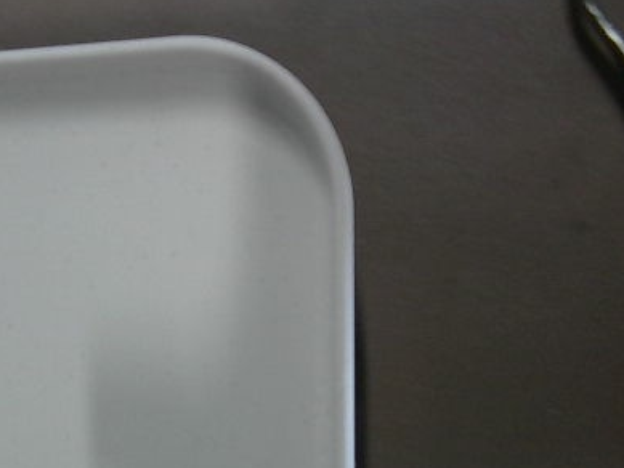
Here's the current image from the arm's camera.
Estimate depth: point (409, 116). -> That's 18.4 cm.
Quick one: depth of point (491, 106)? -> Approximately 18.2 cm.
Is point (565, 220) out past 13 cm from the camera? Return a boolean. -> True
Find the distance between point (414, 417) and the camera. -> 18.4 cm or so.
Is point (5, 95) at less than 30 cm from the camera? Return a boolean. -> True
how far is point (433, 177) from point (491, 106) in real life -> It comes to 2.2 cm.
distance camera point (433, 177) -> Looks like 18.4 cm.
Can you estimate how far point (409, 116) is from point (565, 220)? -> Somewhere around 4.5 cm.
